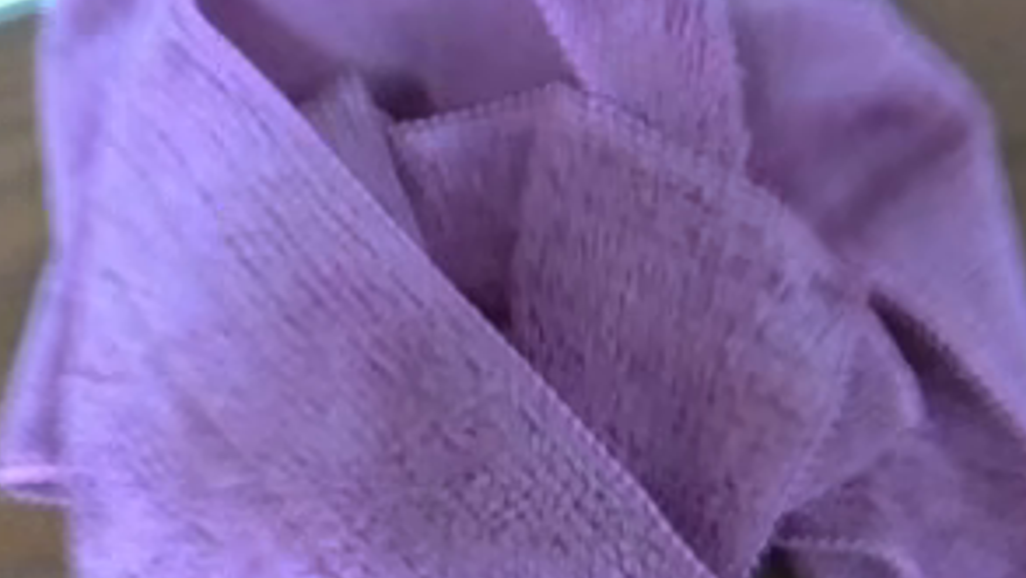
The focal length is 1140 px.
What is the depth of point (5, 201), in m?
0.26
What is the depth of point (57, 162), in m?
0.24
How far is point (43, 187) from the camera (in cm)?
26.1
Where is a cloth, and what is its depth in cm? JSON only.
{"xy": [537, 317], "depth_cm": 20.3}
